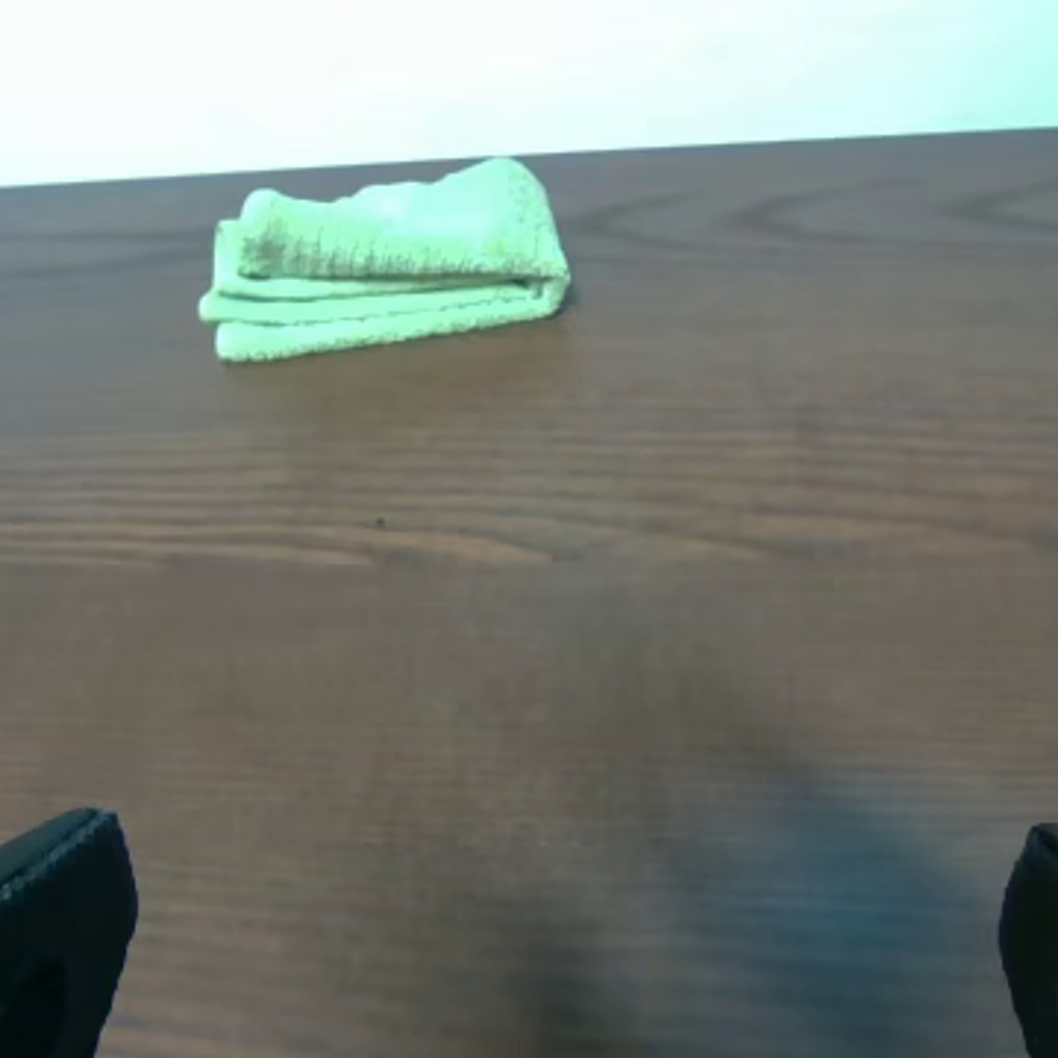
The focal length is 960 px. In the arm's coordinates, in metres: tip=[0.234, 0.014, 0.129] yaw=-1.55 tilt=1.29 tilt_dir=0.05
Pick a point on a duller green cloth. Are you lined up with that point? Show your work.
Duller green cloth: at (407, 263)
Spot straight below the gripper: below the image
Offset right in the image ≈ -0.079 m
Offset up in the image ≈ 0.350 m
Image right, in the arm's axes = (cos(yaw), sin(yaw)) = (cos(-1.55), sin(-1.55)) = (0.021, -1.000)
Image up, in the arm's axes = (-sin(yaw), cos(yaw)) = (1.000, 0.021)
Move = offset right × image right + offset up × image up = -0.079 × (0.021, -1.000) + 0.350 × (1.000, 0.021) = (0.348, 0.086) m
Goal = tip + move = (0.234, 0.014) + (0.348, 0.086) = (0.582, 0.100) m
Distance to move = √(0.348² + 0.086²) = 0.358 m
Lined up (within 0.02 m)? 0.358 ≥ 0.02, so no
